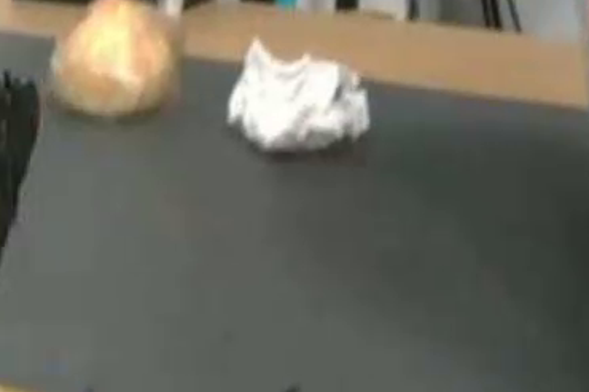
Relative to the camera, the white tissue located at (306, 104) sits at a depth of 46.7 centimetres.
